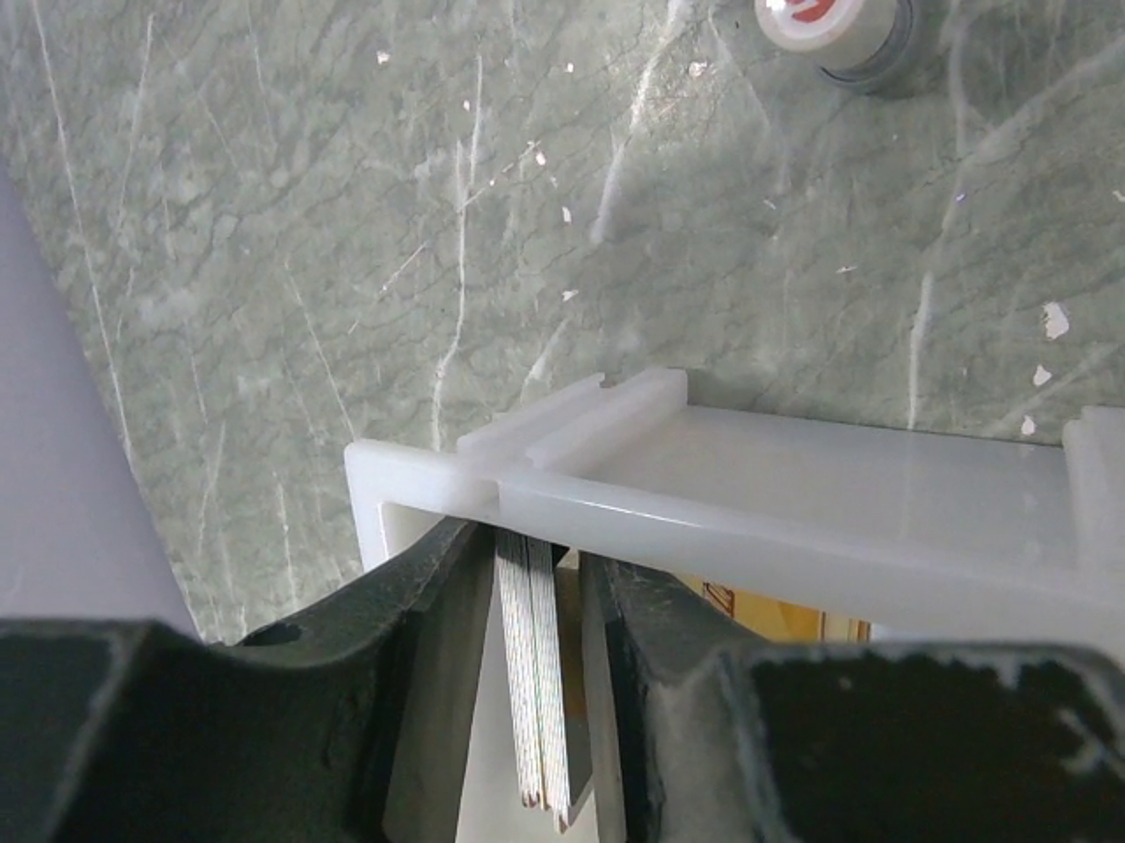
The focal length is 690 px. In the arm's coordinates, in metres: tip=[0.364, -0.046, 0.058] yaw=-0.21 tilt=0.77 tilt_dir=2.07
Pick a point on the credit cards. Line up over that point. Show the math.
Credit cards: pixel (531, 668)
Where the gripper would land: (566, 512)
Offset right in the image ≈ -0.004 m
Offset up in the image ≈ -0.037 m
Image right, in the arm's axes = (cos(yaw), sin(yaw)) = (cos(-0.21), sin(-0.21)) = (0.978, -0.208)
Image up, in the arm's axes = (-sin(yaw), cos(yaw)) = (0.208, 0.978)
Move = offset right × image right + offset up × image up = -0.004 × (0.978, -0.208) + (-0.037) × (0.208, 0.978) = (-0.012, -0.035) m
Target = tip + move = (0.364, -0.046) + (-0.012, -0.035) = (0.352, -0.081) m
Distance to move = √((-0.012)² + (-0.035)²) = 0.037 m
Lined up before the move (within 0.02 m)? 0.037 ≥ 0.02, so no
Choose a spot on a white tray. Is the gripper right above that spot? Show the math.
White tray: pixel (791, 501)
Where the gripper would land: (566, 512)
Offset right in the image ≈ 0.046 m
Offset up in the image ≈ 0.013 m
Image right, in the arm's axes = (cos(yaw), sin(yaw)) = (cos(-0.21), sin(-0.21)) = (0.978, -0.208)
Image up, in the arm's axes = (-sin(yaw), cos(yaw)) = (0.208, 0.978)
Move = offset right × image right + offset up × image up = 0.046 × (0.978, -0.208) + 0.013 × (0.208, 0.978) = (0.048, 0.003) m
Target = tip + move = (0.364, -0.046) + (0.048, 0.003) = (0.412, -0.043) m
Distance to move = √(0.048² + 0.003²) = 0.048 m
Lined up (within 0.02 m)? 0.048 ≥ 0.02, so no
